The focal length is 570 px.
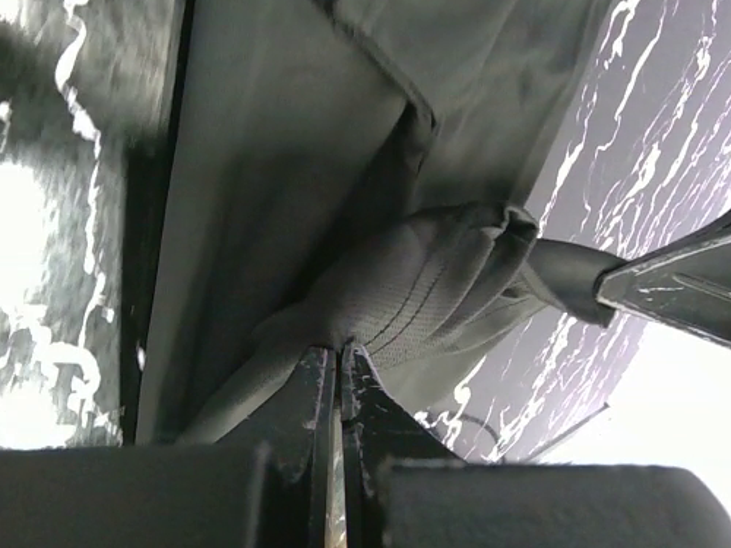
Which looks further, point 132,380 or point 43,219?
point 132,380

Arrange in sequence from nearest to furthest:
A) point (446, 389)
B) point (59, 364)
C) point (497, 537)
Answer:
point (497, 537), point (59, 364), point (446, 389)

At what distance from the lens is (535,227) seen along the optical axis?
244 millimetres

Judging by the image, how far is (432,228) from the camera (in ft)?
0.756

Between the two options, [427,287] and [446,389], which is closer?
[427,287]

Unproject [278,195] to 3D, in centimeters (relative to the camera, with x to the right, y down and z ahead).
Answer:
(-3.2, -2.9, 20.7)

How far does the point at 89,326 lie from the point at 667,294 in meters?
0.251

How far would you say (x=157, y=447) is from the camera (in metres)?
0.034

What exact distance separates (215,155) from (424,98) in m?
0.081

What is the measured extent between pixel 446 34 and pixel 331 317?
0.110 metres

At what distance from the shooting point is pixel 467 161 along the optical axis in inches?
10.72

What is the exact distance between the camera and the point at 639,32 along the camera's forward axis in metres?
0.321

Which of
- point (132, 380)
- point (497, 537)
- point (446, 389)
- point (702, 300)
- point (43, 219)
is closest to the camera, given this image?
point (497, 537)

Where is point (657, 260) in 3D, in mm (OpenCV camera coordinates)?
(137, -6, 271)

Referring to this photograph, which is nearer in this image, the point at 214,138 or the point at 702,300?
the point at 214,138

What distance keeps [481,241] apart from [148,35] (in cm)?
14.0

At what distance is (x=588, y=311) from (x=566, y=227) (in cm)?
12.4

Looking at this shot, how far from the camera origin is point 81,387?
0.200m

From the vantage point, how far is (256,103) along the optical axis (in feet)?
0.599

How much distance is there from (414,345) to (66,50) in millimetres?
155

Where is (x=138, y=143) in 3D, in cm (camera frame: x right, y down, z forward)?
(-6.8, -3.9, 16.7)

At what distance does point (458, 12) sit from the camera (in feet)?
0.662

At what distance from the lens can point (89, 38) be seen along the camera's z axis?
144mm
